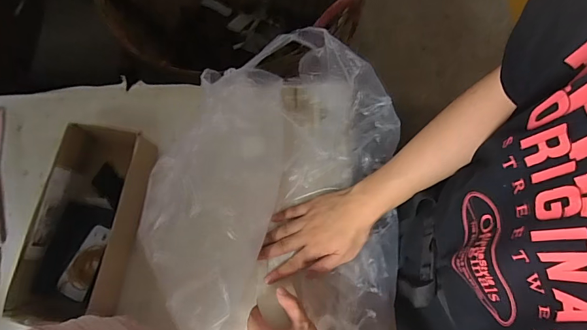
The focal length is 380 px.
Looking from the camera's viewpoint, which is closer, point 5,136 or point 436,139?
point 436,139

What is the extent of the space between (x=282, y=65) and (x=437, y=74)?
2.931ft

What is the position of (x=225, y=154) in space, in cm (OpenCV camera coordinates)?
(-8.4, -1.3, 50.7)

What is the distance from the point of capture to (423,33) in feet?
5.184

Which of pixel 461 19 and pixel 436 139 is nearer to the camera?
pixel 436 139

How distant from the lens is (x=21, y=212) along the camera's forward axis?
0.646 metres

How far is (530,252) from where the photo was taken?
239mm

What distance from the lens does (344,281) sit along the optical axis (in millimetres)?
520

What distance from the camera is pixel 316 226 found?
0.530m

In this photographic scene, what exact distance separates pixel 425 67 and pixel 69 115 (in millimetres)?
1335

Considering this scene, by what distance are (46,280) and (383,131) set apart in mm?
529

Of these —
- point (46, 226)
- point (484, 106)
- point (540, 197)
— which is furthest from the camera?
point (46, 226)

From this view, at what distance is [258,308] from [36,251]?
331 millimetres

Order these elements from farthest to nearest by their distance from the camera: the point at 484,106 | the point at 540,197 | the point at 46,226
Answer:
the point at 46,226
the point at 484,106
the point at 540,197

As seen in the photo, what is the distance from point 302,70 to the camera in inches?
23.69

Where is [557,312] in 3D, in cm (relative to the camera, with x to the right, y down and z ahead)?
(17.2, 9.6, 22.4)

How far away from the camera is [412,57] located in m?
1.579

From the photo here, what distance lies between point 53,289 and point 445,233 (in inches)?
21.12

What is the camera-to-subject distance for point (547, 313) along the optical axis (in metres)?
0.236

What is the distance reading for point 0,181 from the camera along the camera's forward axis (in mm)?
655

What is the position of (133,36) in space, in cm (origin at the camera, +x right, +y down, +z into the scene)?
(-47.1, -38.6, 122.6)

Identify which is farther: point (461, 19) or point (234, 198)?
point (461, 19)

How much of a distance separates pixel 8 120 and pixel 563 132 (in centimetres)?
78.2
